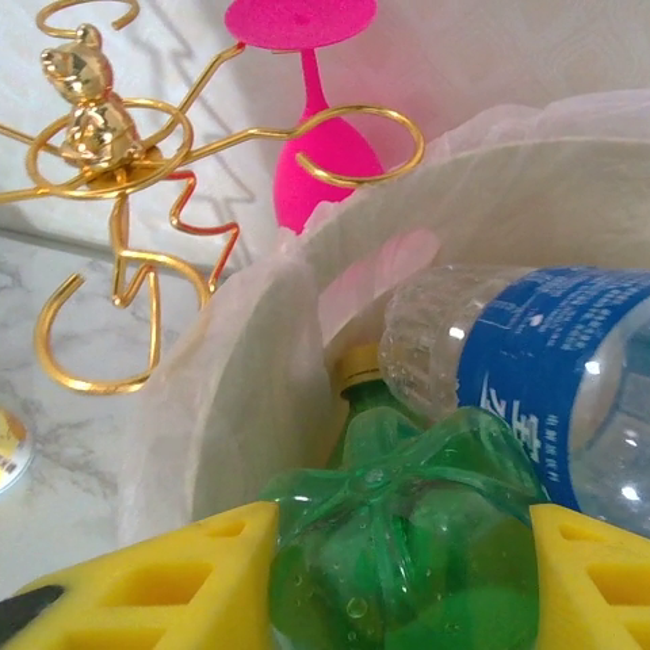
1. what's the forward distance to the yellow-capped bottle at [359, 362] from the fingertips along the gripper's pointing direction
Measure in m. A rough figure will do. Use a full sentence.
The axial distance from the jaws to the yellow-capped bottle at [359, 362] is 0.11 m.
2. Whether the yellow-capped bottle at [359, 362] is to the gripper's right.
No
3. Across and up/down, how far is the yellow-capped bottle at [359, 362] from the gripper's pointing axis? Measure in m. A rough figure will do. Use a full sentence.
The sideways and vertical offset from the gripper's axis to the yellow-capped bottle at [359, 362] is 0.02 m left and 0.03 m down.
